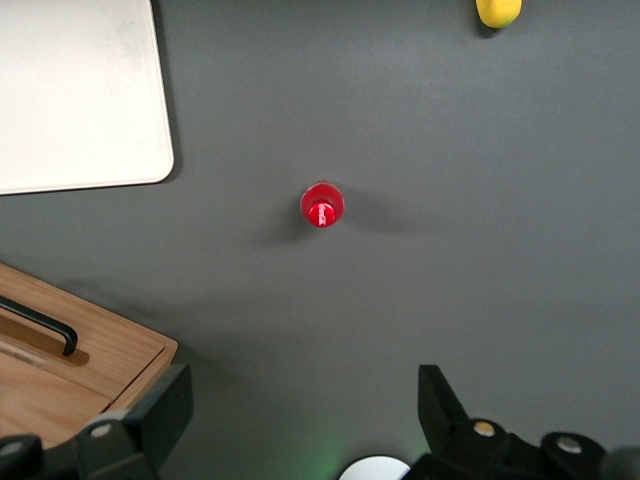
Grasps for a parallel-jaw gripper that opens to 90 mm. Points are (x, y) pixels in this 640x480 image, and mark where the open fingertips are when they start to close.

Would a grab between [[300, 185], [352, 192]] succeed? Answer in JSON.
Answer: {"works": false, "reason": "slips"}

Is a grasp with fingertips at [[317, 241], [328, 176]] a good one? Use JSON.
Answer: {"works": true}

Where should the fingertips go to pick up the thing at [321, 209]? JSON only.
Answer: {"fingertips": [[322, 186], [322, 232]]}

